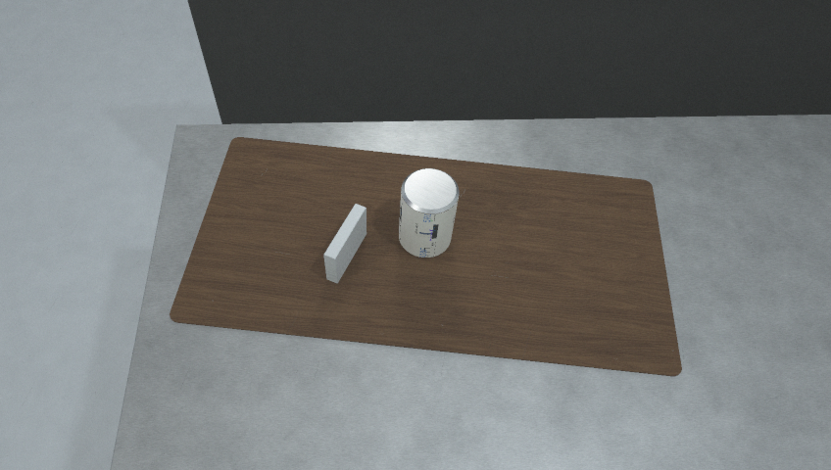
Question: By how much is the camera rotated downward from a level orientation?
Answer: 55°.

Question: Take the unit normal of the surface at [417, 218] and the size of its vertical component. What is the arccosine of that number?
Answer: 90°.

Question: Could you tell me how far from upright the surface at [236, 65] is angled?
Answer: 0°.

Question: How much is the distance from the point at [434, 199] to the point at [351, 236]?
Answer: 12.1 centimetres.

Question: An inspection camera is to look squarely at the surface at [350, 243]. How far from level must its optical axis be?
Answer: 1°.

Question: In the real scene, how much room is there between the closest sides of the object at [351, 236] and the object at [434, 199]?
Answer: 4.5 centimetres.

